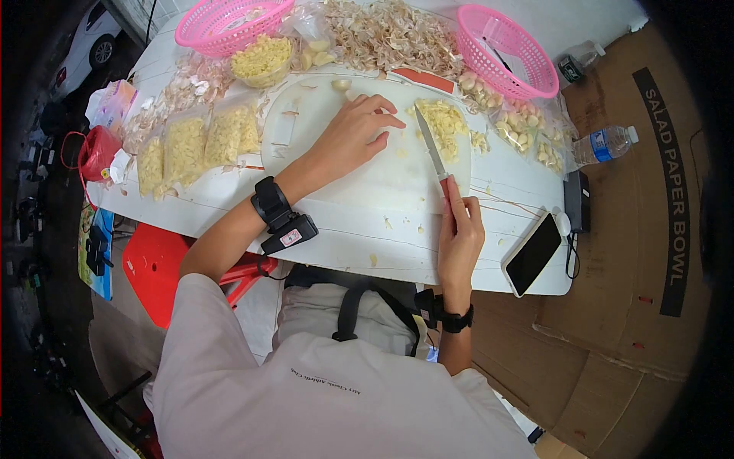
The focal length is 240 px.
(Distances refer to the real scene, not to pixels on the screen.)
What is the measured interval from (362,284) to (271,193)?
0.922 feet

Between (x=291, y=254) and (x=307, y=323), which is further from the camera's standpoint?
(x=307, y=323)

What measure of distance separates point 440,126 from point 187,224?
423mm

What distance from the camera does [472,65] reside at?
1.058 ft

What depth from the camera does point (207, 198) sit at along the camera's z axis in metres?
0.296

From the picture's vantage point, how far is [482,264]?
336 millimetres

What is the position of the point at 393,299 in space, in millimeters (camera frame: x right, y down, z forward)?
(64, 138, 448)

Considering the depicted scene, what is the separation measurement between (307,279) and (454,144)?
348 mm

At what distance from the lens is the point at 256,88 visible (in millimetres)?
304

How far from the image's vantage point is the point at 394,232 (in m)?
0.322

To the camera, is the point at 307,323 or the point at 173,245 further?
the point at 173,245

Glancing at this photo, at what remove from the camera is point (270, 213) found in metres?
0.248

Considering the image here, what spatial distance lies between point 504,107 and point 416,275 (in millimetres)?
349

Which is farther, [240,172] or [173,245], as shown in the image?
[173,245]

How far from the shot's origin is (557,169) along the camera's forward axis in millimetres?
352

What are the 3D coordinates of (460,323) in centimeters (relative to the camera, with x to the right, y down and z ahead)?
(14.7, 13.8, 30.6)

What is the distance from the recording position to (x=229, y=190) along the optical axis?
299 millimetres

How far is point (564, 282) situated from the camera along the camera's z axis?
363 mm

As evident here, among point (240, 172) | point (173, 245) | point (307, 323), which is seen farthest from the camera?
point (173, 245)

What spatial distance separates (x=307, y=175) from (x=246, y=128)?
13.9cm

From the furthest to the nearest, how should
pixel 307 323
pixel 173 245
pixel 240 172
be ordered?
1. pixel 173 245
2. pixel 307 323
3. pixel 240 172

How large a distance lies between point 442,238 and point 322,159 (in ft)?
0.603

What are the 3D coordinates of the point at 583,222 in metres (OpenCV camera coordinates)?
(0.456, -0.016, 0.316)
